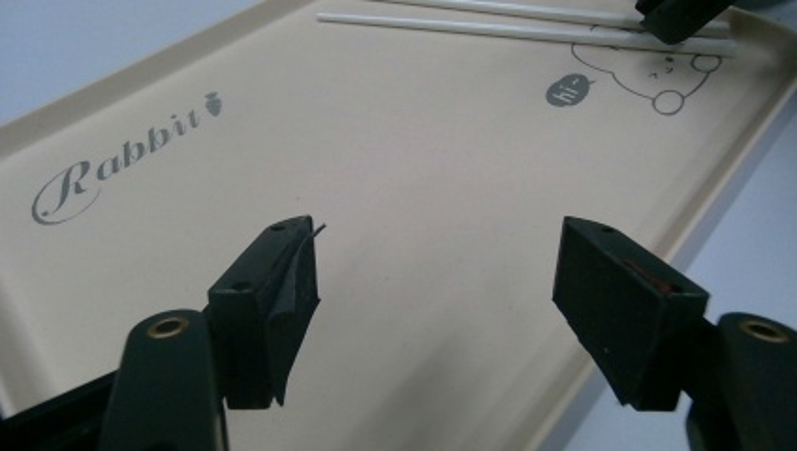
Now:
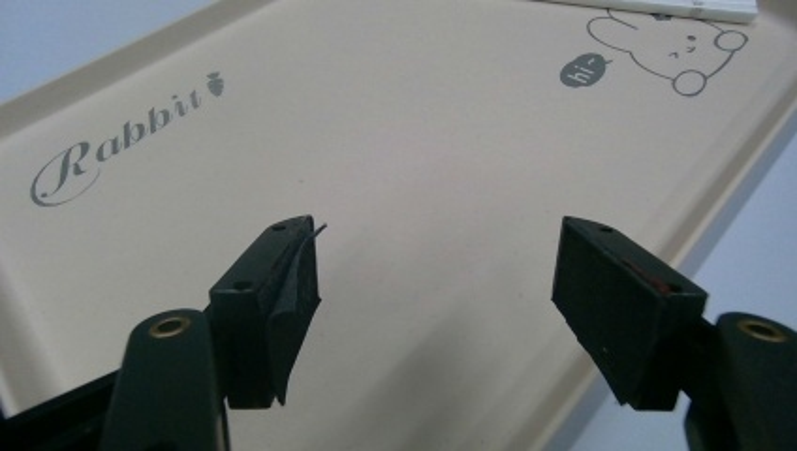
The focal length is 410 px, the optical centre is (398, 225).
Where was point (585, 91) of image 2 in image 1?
[570, 109]
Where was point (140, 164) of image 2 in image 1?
[139, 182]
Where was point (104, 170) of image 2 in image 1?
[104, 188]
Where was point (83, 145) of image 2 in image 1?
[84, 164]
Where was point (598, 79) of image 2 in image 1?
[582, 99]
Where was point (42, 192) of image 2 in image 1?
[43, 211]
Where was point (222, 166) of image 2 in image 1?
[221, 184]
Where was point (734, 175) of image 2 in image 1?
[710, 190]
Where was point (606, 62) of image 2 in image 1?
[589, 83]
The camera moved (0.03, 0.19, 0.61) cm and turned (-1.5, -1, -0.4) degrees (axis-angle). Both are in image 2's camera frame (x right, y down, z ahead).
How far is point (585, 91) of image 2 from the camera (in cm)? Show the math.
Same point in image 1: (570, 109)
Lens distortion: small
With the camera's turn undone = (570, 109) rotated by (1.5, 1, 0.4) degrees = (581, 98)
Disparity in y = 98 − 91 = 7 px, too small to triangulate
Depth by eye ≈ 20.2 cm
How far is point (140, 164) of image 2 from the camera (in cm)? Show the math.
Same point in image 1: (139, 182)
Lens distortion: small
With the camera's turn undone = (139, 182) rotated by (1.5, 1, 0.4) degrees = (148, 170)
Disparity in x = 148 − 140 = 8 px, too small to triangulate
Depth by eye ≈ 18.7 cm
